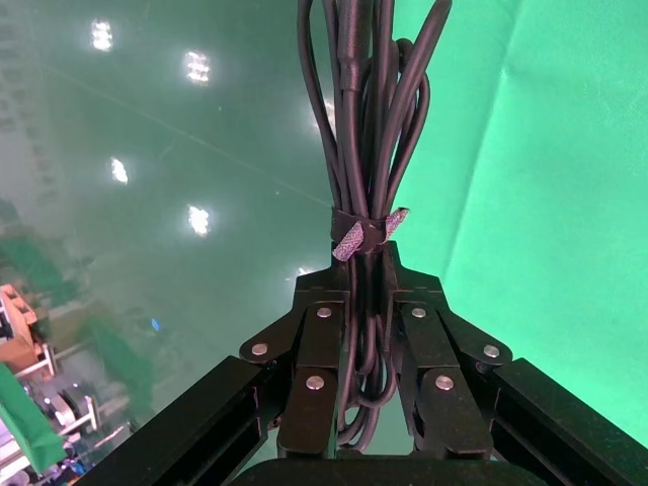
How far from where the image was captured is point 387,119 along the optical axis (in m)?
0.136

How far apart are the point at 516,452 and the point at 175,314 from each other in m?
0.848

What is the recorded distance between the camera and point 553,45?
31.3 cm

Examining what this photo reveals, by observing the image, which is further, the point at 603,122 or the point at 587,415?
the point at 603,122

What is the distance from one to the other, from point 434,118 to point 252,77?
0.227 m

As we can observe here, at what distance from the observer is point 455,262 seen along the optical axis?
1.408ft

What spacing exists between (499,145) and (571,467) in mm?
323

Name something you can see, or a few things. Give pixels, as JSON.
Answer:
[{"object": "data cable", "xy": [366, 152]}]

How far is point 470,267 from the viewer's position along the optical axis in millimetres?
420

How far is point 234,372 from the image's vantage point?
10.1cm

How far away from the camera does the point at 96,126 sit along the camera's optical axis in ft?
2.580

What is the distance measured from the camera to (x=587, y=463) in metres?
0.077

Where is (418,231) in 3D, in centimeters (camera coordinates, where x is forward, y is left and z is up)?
(44.3, -9.6, 1.2)

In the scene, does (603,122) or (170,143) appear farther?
(170,143)

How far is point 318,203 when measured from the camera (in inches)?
20.21

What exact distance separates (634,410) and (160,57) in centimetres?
66.9

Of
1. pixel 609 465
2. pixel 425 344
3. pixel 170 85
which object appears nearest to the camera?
pixel 609 465

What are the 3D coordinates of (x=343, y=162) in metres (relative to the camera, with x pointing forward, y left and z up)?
(0.141, -0.006, 0.026)
